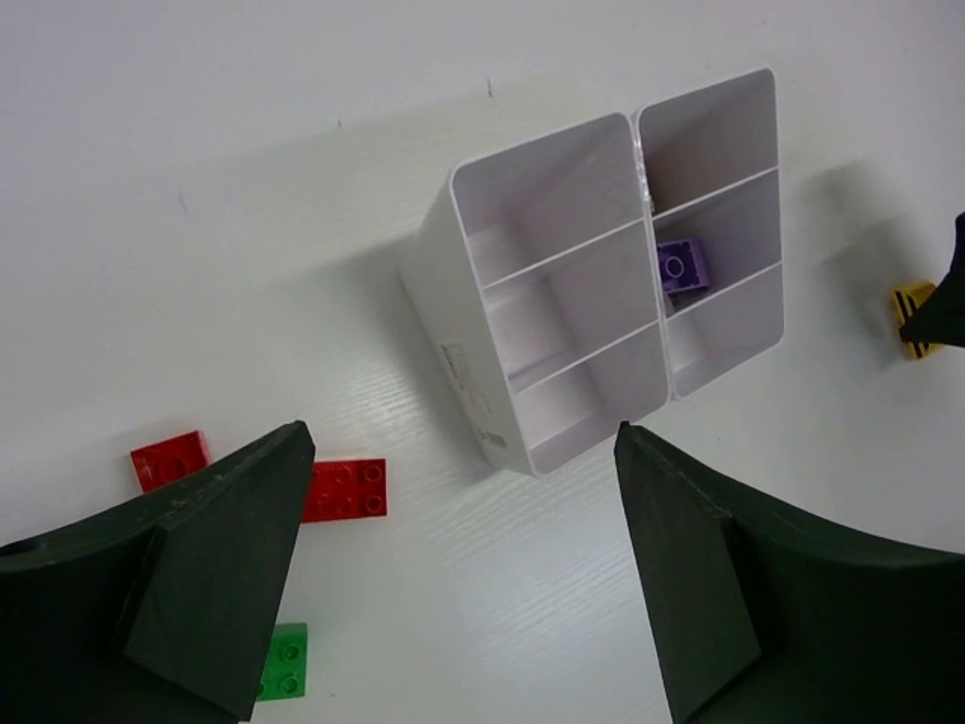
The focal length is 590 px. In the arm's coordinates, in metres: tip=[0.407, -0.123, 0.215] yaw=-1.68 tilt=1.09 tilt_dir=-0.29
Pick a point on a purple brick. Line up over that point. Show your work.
Purple brick: at (682, 257)
Spot straight below the gripper: (369, 457)
Error right in the image ≈ 0.191 m
Error up in the image ≈ 0.126 m
Image right, in the arm's axes = (cos(yaw), sin(yaw)) = (cos(-1.68), sin(-1.68)) = (-0.109, -0.994)
Image up, in the arm's axes = (-sin(yaw), cos(yaw)) = (0.994, -0.109)
Move = error right · image right + error up · image up = 0.191 · (-0.109, -0.994) + 0.126 · (0.994, -0.109) = (0.104, -0.204) m
Target = tip + move = (0.407, -0.123) + (0.104, -0.204) = (0.511, -0.327) m
Distance to move = √(0.104² + (-0.204)²) = 0.229 m
Lined up before moving (within 0.02 m)? 0.229 ≥ 0.02, so no
